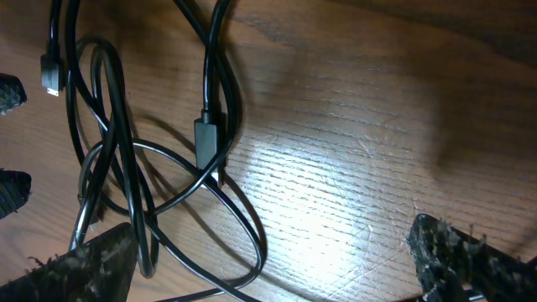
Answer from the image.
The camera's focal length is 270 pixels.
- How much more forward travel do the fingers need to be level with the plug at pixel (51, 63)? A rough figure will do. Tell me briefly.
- About 4 inches.
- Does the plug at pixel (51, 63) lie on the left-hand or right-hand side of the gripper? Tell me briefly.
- Left, that's it.
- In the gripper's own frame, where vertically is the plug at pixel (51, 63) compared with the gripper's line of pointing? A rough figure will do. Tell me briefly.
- Just 2 inches up.
